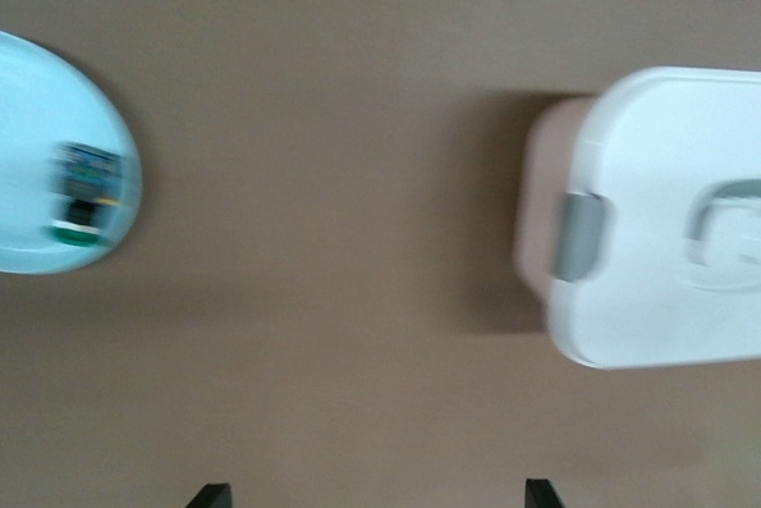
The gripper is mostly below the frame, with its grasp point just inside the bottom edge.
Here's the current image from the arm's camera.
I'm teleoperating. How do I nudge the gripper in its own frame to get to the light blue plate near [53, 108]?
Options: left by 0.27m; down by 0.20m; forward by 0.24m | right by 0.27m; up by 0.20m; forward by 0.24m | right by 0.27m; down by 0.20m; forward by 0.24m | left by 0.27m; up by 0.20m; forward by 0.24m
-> left by 0.27m; up by 0.20m; forward by 0.24m
